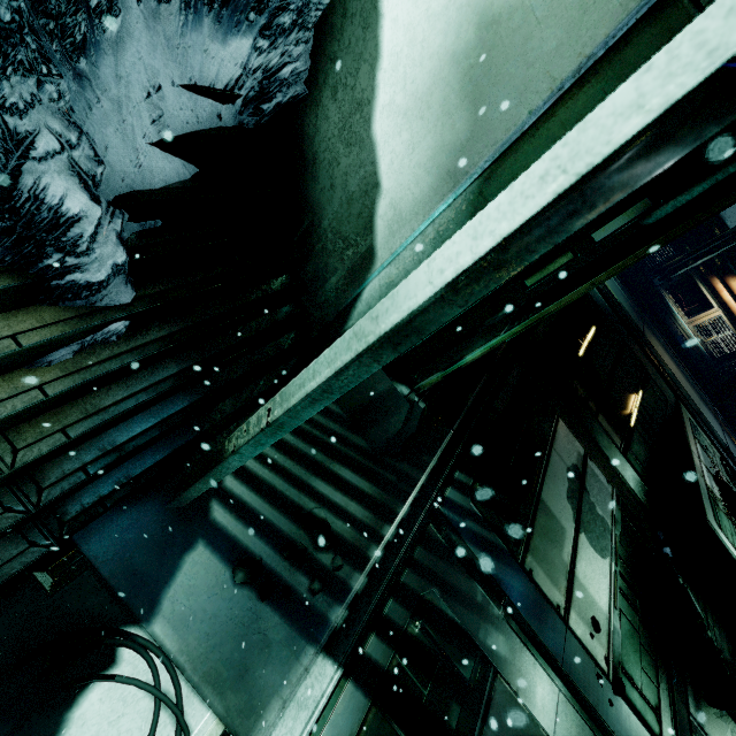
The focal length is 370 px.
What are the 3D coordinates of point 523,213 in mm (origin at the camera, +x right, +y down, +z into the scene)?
(217, -216, 513)

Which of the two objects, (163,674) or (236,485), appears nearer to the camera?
(163,674)

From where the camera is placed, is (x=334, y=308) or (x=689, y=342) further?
(x=689, y=342)

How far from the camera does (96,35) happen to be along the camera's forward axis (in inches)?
45.4

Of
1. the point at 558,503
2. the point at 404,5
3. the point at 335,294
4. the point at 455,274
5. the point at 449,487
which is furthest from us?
the point at 558,503

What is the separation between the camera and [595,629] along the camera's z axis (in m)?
3.63

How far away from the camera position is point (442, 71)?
1.65 metres

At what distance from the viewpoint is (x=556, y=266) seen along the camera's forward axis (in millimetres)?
1846

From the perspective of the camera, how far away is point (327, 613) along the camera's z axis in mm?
2172

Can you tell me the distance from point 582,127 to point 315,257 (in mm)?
2125

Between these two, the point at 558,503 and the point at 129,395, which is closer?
the point at 129,395

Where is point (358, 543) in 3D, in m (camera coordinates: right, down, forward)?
(-0.07, 1.19, 2.50)

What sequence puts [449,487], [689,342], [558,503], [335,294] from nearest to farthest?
[335,294] → [449,487] → [558,503] → [689,342]

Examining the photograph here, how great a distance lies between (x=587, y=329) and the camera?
277 inches

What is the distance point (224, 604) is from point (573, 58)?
2881 millimetres

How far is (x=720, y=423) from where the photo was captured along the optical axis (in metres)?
9.99

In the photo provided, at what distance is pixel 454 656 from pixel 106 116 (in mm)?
3516

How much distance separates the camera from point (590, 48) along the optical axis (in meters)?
1.38

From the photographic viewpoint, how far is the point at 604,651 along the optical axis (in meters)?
3.59

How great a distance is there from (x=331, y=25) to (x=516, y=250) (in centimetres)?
199

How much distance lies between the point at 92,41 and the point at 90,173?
1.25 feet

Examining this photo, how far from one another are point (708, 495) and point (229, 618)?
7.59 meters

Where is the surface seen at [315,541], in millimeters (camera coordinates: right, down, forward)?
(-325, 1075, 2285)
